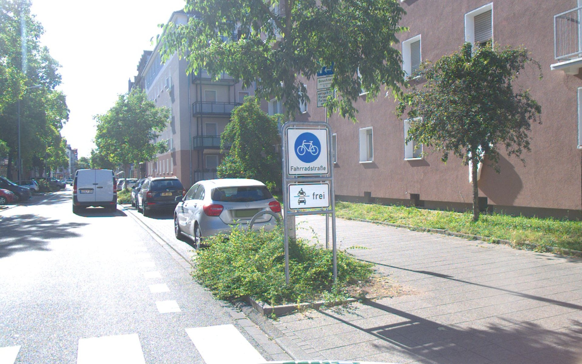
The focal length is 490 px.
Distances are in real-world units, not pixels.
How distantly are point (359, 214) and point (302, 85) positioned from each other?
9121mm

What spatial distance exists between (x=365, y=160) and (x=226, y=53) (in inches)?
535

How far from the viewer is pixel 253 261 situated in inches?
269

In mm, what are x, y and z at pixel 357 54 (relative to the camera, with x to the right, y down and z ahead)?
(998, -1935, 7963)

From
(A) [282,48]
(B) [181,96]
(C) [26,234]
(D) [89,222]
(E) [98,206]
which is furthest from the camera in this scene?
(B) [181,96]

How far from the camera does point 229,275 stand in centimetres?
657

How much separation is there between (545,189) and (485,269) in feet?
21.5

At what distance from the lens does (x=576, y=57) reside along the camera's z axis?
11.8m

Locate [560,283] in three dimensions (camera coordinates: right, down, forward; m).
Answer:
(3.46, 1.30, 6.40)

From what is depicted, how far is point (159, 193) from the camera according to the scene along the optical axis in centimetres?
1899

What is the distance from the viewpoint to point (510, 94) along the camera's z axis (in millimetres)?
11062

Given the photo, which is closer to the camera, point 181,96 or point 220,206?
point 220,206

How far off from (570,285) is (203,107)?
126 ft

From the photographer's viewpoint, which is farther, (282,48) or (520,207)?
(520,207)

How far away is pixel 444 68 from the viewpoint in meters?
11.5

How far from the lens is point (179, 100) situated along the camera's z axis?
4305 centimetres

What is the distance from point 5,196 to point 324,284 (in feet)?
108

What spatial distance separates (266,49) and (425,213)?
8.60 meters

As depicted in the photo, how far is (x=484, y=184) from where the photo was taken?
14.6 meters

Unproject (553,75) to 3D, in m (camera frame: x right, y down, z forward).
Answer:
(6.52, -2.49, 12.36)

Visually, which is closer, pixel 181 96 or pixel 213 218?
pixel 213 218

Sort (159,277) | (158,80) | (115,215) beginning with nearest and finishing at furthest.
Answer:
(159,277) → (115,215) → (158,80)

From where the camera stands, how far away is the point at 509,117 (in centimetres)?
1058
